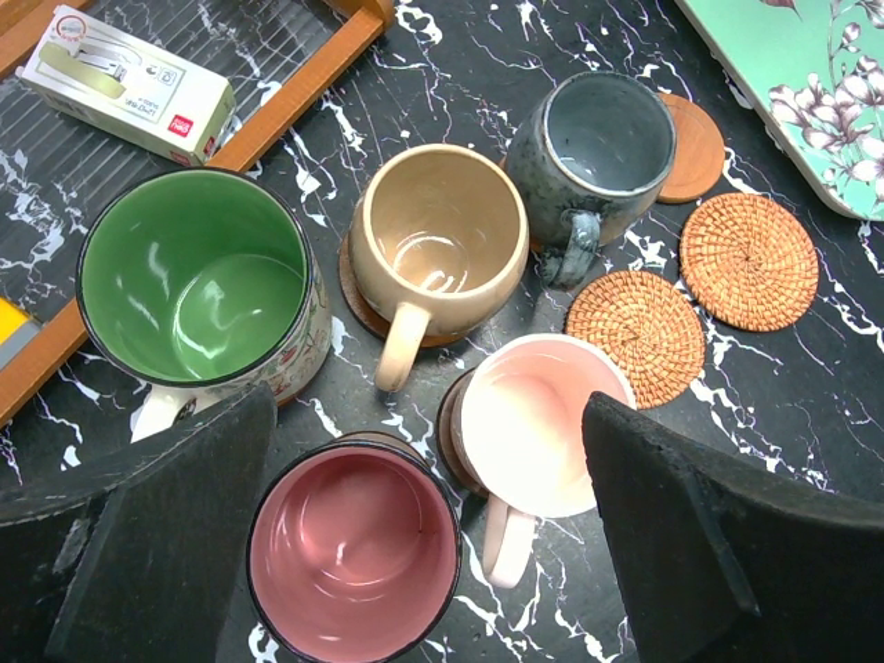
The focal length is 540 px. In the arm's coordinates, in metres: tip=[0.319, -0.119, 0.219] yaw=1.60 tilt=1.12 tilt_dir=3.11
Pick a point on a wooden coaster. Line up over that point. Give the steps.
Wooden coaster: pixel (691, 145)
Going straight down, the gripper lands at: (392, 441)
Gap right in the image ≈ 0.220 m
Gap up in the image ≈ 0.222 m
Image right, in the arm's axes = (cos(yaw), sin(yaw)) = (cos(1.60), sin(1.60)) = (-0.029, 1.000)
Image up, in the arm's axes = (-sin(yaw), cos(yaw)) = (-1.000, -0.029)
Move = gap right · image right + gap up · image up = 0.220 · (-0.029, 1.000) + 0.222 · (-1.000, -0.029) = (-0.228, 0.214) m
Goal = tip + move = (0.319, -0.119) + (-0.228, 0.214) = (0.091, 0.095) m
Distance to move = √((-0.228)² + 0.214²) = 0.313 m
Already lined up (within 0.02 m)? 0.313 ≥ 0.02, so no
